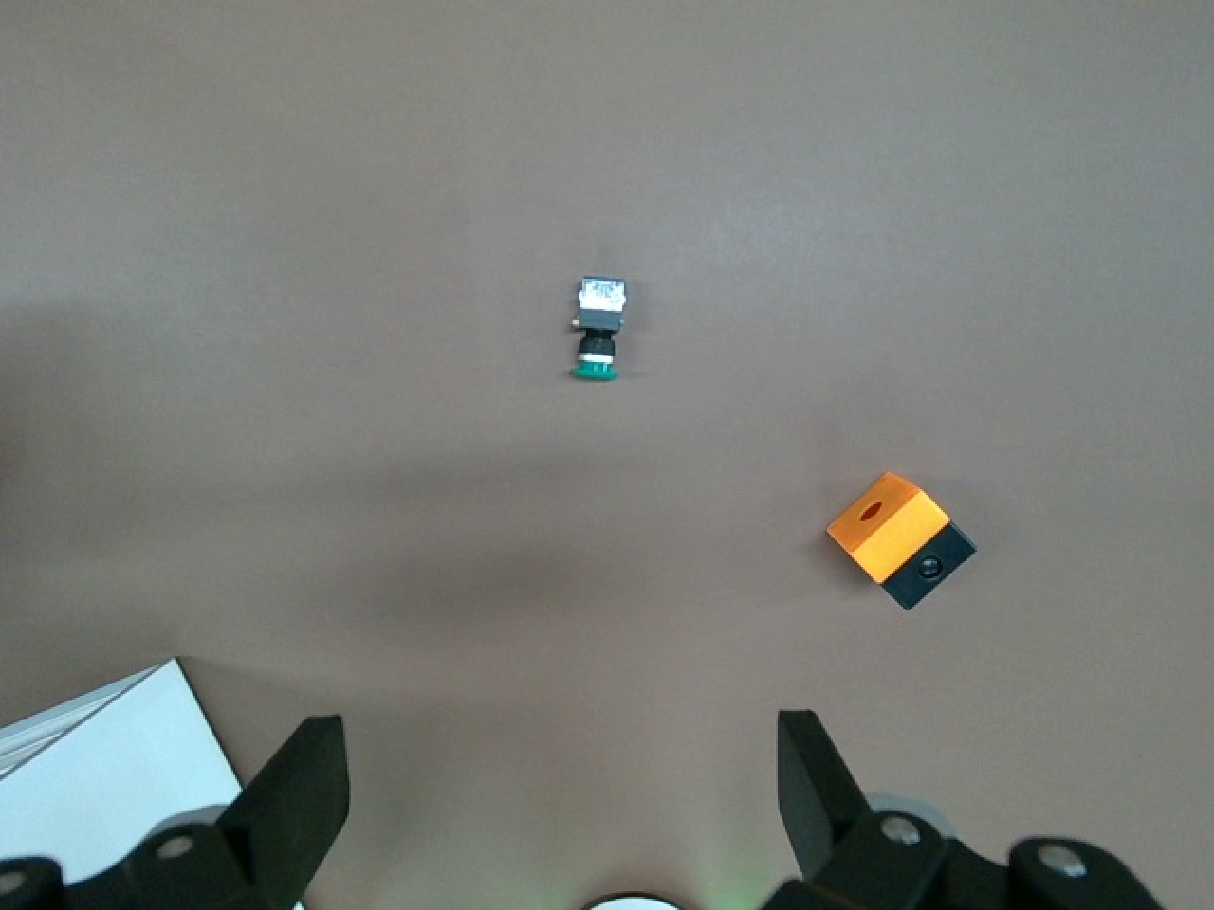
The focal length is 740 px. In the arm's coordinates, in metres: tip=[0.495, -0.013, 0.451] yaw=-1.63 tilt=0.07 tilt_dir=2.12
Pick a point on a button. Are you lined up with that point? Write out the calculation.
Button: pixel (598, 327)
Spot straight below the gripper: (623, 445)
Gap right in the picture ≈ -0.017 m
Gap up in the picture ≈ 0.096 m
Picture right, in the arm's axes = (cos(yaw), sin(yaw)) = (cos(-1.63), sin(-1.63)) = (-0.059, -0.998)
Picture up, in the arm's axes = (-sin(yaw), cos(yaw)) = (0.998, -0.059)
Move = gap right × picture right + gap up × picture up = -0.017 × (-0.059, -0.998) + 0.096 × (0.998, -0.059) = (0.097, 0.011) m
Goal = tip + move = (0.495, -0.013) + (0.097, 0.011) = (0.592, -0.002) m
Distance to move = √(0.097² + 0.011²) = 0.098 m
Lined up (within 0.02 m)? 0.098 ≥ 0.02, so no
